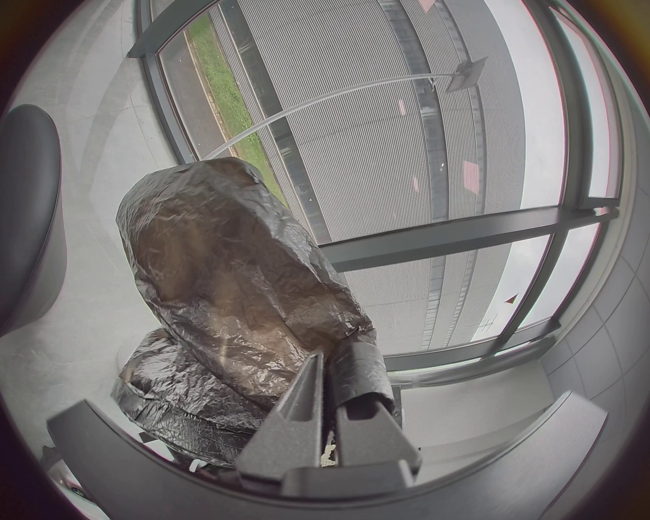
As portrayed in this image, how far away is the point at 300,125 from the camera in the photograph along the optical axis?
563mm

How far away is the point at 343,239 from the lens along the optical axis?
83.0cm

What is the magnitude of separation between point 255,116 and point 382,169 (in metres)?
0.547

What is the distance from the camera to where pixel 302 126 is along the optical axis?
1.853 feet

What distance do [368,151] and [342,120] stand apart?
151mm

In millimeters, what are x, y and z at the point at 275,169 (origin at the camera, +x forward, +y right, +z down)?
(690, -213, -393)

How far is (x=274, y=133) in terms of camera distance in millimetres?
592

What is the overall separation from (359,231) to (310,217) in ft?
0.767

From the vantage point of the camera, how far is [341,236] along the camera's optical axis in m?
0.830

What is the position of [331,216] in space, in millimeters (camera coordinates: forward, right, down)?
(776, 31, -200)

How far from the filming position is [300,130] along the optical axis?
22.64 inches

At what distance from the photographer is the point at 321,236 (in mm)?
852

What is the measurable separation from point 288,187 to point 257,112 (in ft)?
1.110

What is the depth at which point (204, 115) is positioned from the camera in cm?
52.5

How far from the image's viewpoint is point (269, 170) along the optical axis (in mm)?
690

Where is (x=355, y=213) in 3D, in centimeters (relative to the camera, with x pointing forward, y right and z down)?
(75.4, 13.5, -20.8)

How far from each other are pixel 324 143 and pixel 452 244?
65.2 centimetres
